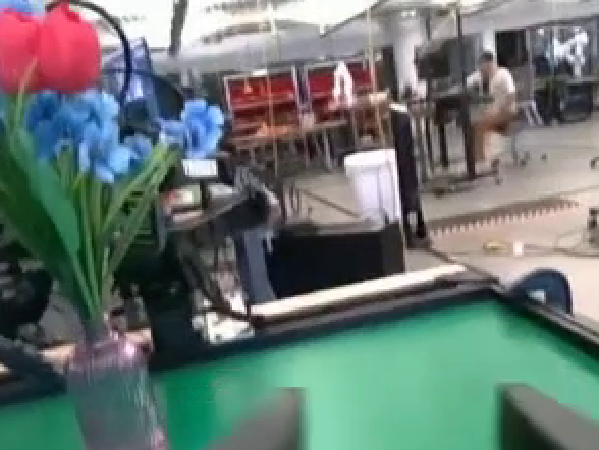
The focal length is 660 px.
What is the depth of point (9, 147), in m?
0.444
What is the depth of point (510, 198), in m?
5.056
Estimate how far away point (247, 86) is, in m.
5.022
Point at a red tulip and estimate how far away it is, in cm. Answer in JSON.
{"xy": [70, 58], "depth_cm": 44.2}
